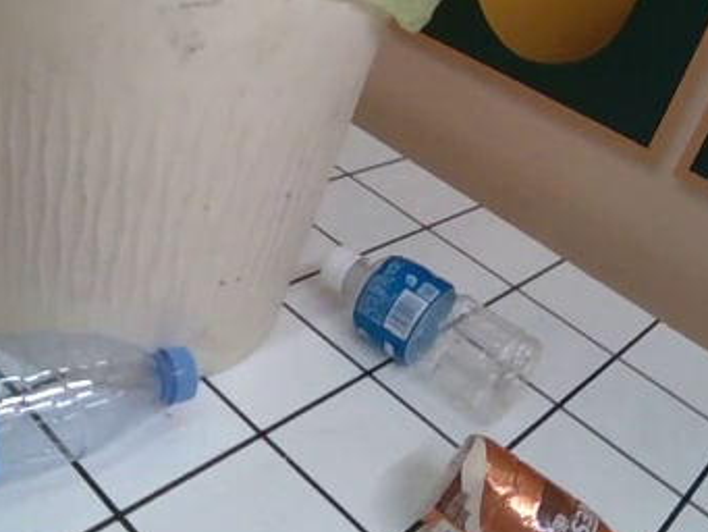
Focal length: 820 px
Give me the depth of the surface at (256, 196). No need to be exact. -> 43 cm
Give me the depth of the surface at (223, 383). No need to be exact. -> 52 cm
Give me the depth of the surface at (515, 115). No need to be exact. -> 84 cm
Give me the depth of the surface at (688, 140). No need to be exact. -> 74 cm
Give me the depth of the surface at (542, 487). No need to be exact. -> 43 cm
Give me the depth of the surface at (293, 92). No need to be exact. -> 40 cm
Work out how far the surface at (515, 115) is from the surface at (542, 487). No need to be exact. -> 49 cm
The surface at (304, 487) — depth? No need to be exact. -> 47 cm
